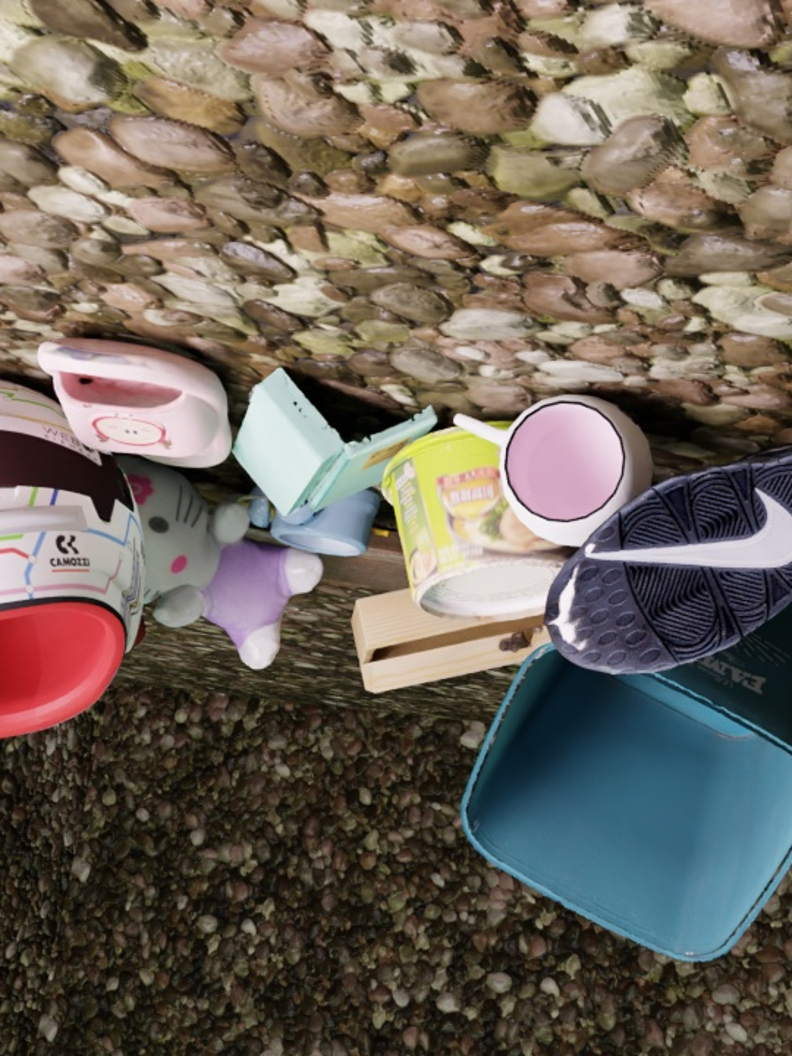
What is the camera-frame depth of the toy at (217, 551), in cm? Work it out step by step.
Edges: (118, 461), (322, 564)
True size across the line of sight ≈ 19.6 cm
Size in pixels = √((322 − 118)² + (564 − 461)²) = 229 px
Focal length ≈ 1350 px
Distance = focal length × true size / size in pixels = 1350 × 19.6 / 229 = 115.5 cm
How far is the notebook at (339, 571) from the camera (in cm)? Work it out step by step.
Edges: (248, 538), (398, 539)
True size across the line of sight ≈ 14.3 cm
Size in pixels = √((398 − 248)² + (539 − 538)²) = 150 px
Distance = focal length × true size / size in pixels = 1350 × 14.3 / 150 = 128.7 cm
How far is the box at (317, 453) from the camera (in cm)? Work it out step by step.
Edges: (253, 387), (426, 434)
True size across the line of sight ≈ 12.4 cm
Size in pixels = √((426 − 253)² + (434 − 387)²) = 179 px
Distance = focal length × true size / size in pixels = 1350 × 12.4 / 179 = 93.5 cm
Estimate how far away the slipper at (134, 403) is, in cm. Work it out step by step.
Edges: (37, 361), (227, 398)
True size across the line of sight ≈ 12.8 cm
Size in pixels = √((227 − 37)² + (398 − 361)²) = 194 px
Distance = focal length × true size / size in pixels = 1350 × 12.8 / 194 = 89.1 cm
